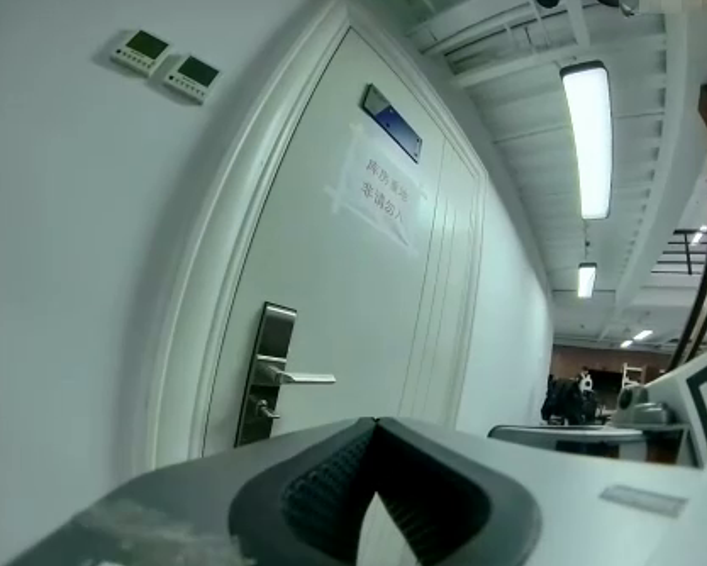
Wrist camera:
**Question:** is the camera less than 27 cm away from the surface at 331,209
**Answer:** no

**Question:** hey which is further back, the surface at 158,316 or the lock plate @ 270,373
**Answer:** lock plate @ 270,373

**Question:** how far away is the surface at 197,339 from the camera in this shot
Answer in cm. Leave out the unit.
**Answer:** 38.5

**Question:** Find the distance between the surface at 382,390 and the camera. Answer in cm. Leave out the unit.
**Answer:** 70.6

**Question:** Tell me the distance from the camera to the surface at 412,297. Answer in cm. Leave out the unit.
**Answer:** 79.3

**Question:** Does the surface at 446,100 sit beyond the 150 cm mark from the camera?
**Answer:** no

**Question:** I want to know how far the surface at 211,105 is from the camera. Answer in cm. Leave out the unit.
**Answer:** 38.7

**Question:** how far is the lock plate @ 270,373 from the surface at 158,316 in real life
Answer in cm. Leave out the unit.
**Answer:** 22.9

